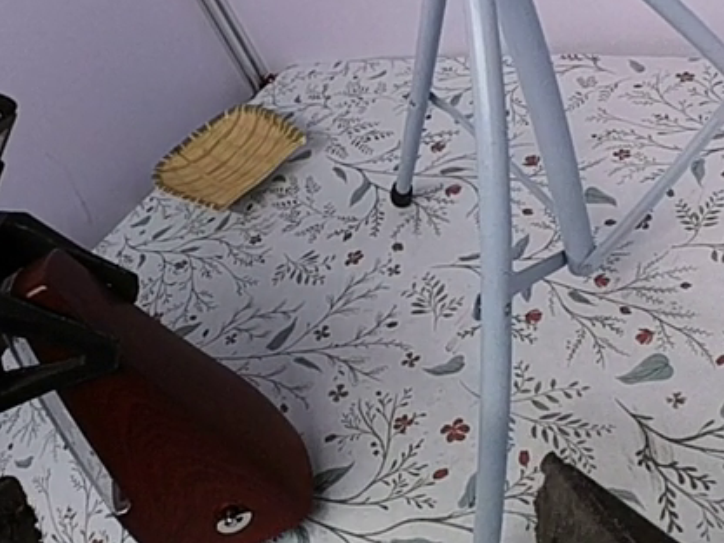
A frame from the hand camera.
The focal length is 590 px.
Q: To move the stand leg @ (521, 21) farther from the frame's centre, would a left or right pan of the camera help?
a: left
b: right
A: a
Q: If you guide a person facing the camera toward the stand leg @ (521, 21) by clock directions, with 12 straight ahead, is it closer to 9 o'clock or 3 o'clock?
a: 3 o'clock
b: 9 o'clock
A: b
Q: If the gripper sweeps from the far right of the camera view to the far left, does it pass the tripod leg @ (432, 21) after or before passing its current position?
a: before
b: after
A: a
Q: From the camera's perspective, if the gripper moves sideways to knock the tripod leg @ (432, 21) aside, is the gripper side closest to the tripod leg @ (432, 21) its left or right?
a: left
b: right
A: b
